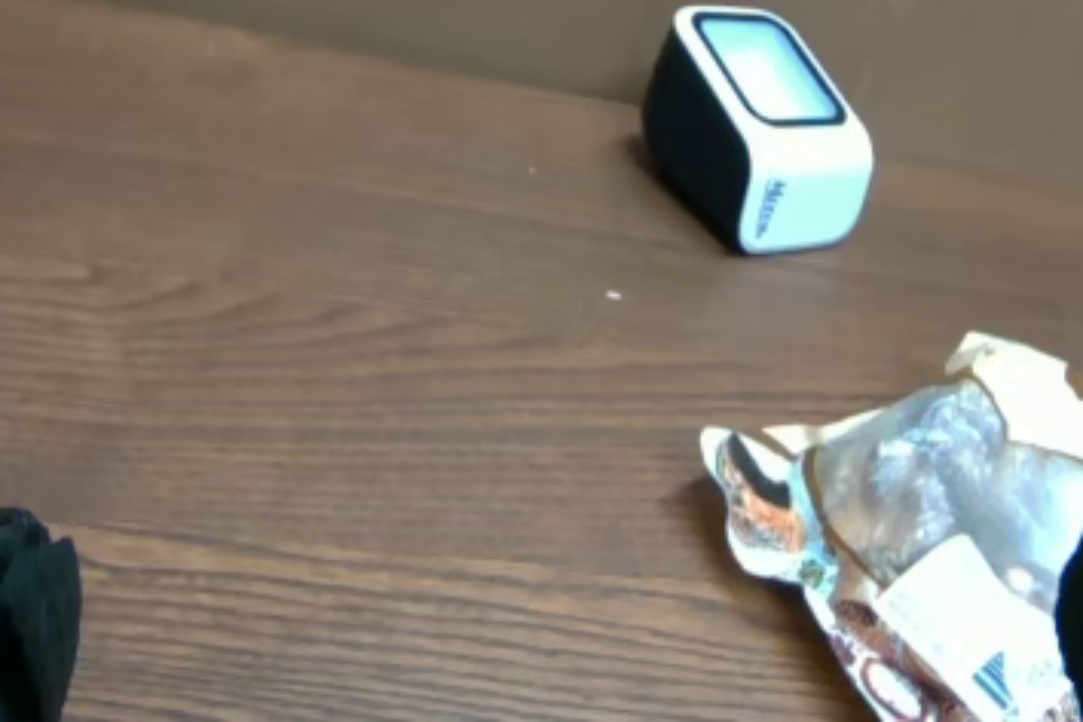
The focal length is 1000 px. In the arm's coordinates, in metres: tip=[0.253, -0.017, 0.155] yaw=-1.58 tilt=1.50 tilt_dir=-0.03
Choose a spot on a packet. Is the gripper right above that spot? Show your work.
Packet: pixel (913, 506)
Going straight down, the gripper lands: below the picture
Error right in the picture ~ 0.163 m
Error up in the picture ~ 0.169 m
Picture right, in the arm's axes = (cos(yaw), sin(yaw)) = (cos(-1.58), sin(-1.58)) = (-0.009, -1.000)
Picture up, in the arm's axes = (-sin(yaw), cos(yaw)) = (1.000, -0.009)
Move = error right * picture right + error up * picture up = 0.163 * (-0.009, -1.000) + 0.169 * (1.000, -0.009) = (0.168, -0.165) m
Goal = tip + move = (0.253, -0.017) + (0.168, -0.165) = (0.421, -0.182) m
Distance to move = sqrt(0.168**2 + (-0.165)**2) = 0.235 m
Lined up (within 0.02 m)? 0.235 >= 0.02, so no
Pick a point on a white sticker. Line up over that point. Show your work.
White sticker: pixel (980, 637)
Going straight down, the gripper lands: below the picture
Error right in the picture ~ 0.169 m
Error up in the picture ~ 0.121 m
Picture right, in the arm's axes = (cos(yaw), sin(yaw)) = (cos(-1.58), sin(-1.58)) = (-0.009, -1.000)
Picture up, in the arm's axes = (-sin(yaw), cos(yaw)) = (1.000, -0.009)
Move = error right * picture right + error up * picture up = 0.169 * (-0.009, -1.000) + 0.121 * (1.000, -0.009) = (0.119, -0.170) m
Goal = tip + move = (0.253, -0.017) + (0.119, -0.170) = (0.372, -0.187) m
Distance to move = sqrt(0.119**2 + (-0.170)**2) = 0.208 m
Lined up to begin with (within 0.02 m)? 0.208 >= 0.02, so no
